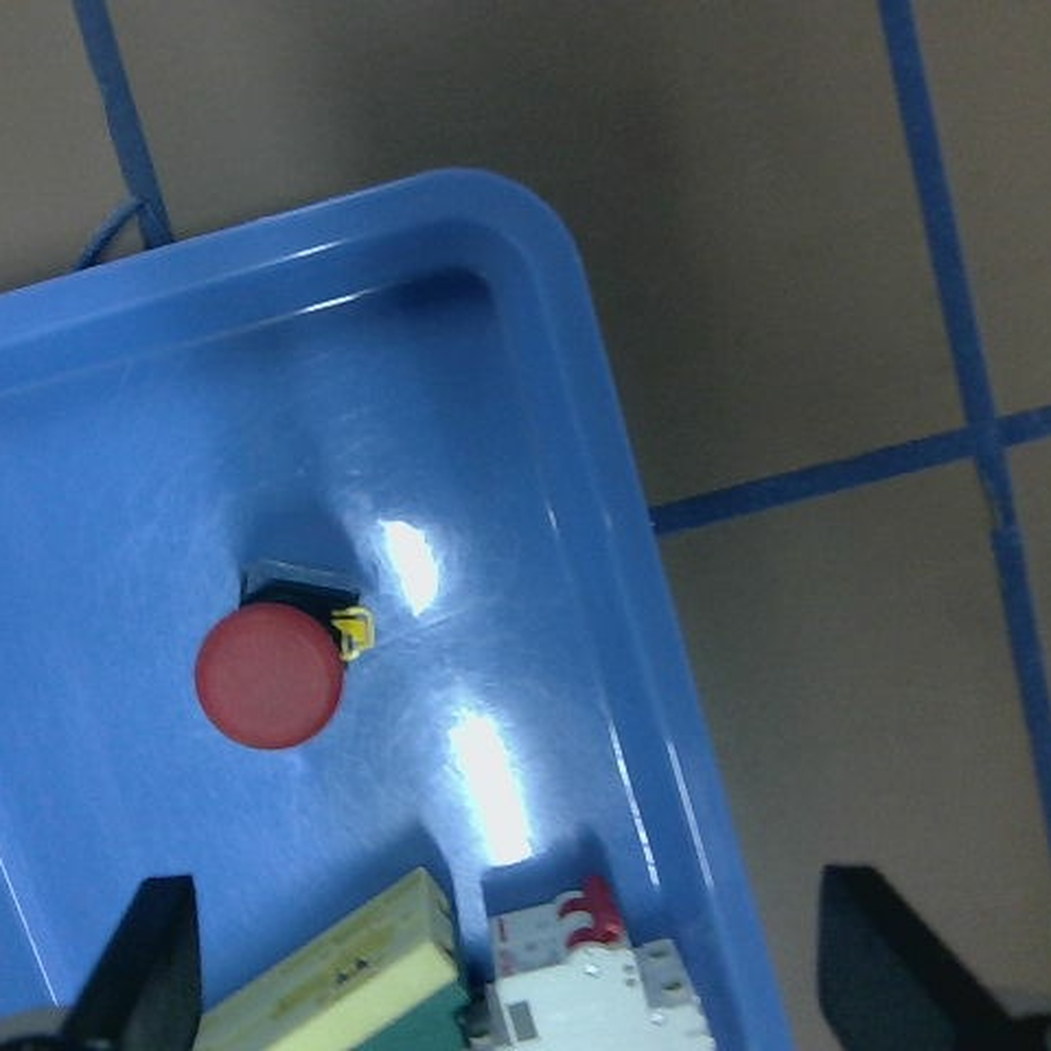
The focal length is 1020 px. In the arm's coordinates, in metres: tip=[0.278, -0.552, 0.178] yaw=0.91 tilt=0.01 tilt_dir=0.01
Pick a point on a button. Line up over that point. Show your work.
Button: at (281, 664)
Spot straight below the gripper: (461, 644)
Gap right in the image ≈ -0.047 m
Gap up in the image ≈ 0.014 m
Image right, in the arm's axes = (cos(yaw), sin(yaw)) = (cos(0.91), sin(0.91)) = (0.614, 0.790)
Image up, in the arm's axes = (-sin(yaw), cos(yaw)) = (-0.790, 0.614)
Move = gap right · image right + gap up · image up = -0.047 · (0.614, 0.790) + 0.014 · (-0.790, 0.614) = (-0.040, -0.029) m
New position = tip + move = (0.278, -0.552) + (-0.040, -0.029) = (0.238, -0.581) m
Distance to move = √((-0.040)² + (-0.029)²) = 0.049 m
Lined up already (within 0.02 m)? 0.049 ≥ 0.02, so no
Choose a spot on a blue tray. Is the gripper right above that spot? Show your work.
Blue tray: at (47, 504)
Spot straight below the gripper: (461, 644)
Gap right in the image ≈ -0.130 m
Gap up in the image ≈ 0.048 m
Image right, in the arm's axes = (cos(yaw), sin(yaw)) = (cos(0.91), sin(0.91)) = (0.614, 0.790)
Image up, in the arm's axes = (-sin(yaw), cos(yaw)) = (-0.790, 0.614)
Move = gap right · image right + gap up · image up = -0.130 · (0.614, 0.790) + 0.048 · (-0.790, 0.614) = (-0.118, -0.073) m
New position = tip + move = (0.278, -0.552) + (-0.118, -0.073) = (0.160, -0.625) m
Distance to move = √((-0.118)² + (-0.073)²) = 0.139 m
Lined up (within 0.02 m)? 0.139 ≥ 0.02, so no
